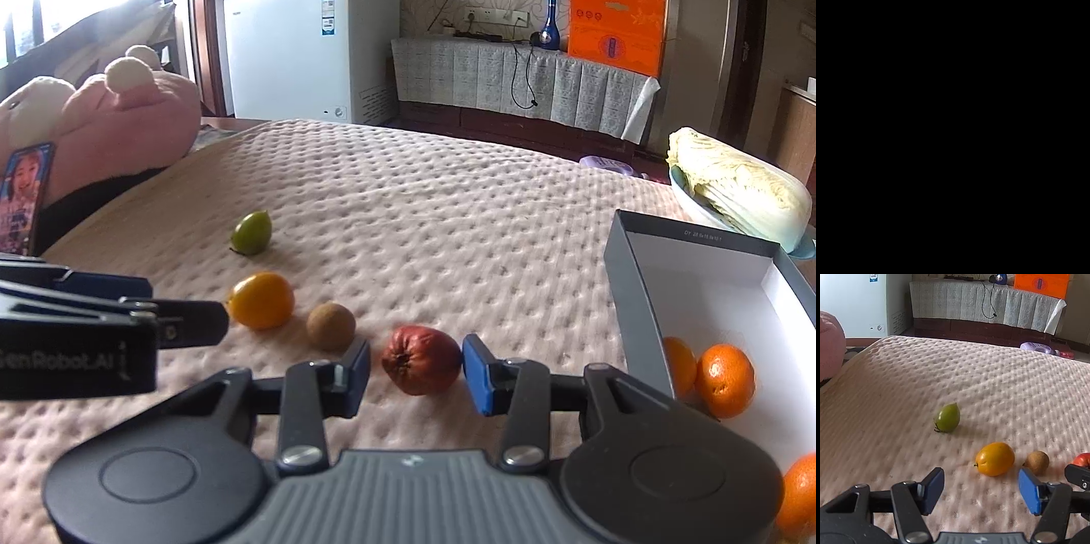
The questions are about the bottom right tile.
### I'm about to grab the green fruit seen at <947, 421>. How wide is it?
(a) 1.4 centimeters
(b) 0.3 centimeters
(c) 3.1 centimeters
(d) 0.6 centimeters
c

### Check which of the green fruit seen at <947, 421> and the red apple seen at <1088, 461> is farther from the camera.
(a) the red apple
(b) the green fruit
b

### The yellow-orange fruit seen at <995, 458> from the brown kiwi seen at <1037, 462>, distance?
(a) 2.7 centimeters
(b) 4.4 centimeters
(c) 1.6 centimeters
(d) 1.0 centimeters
b

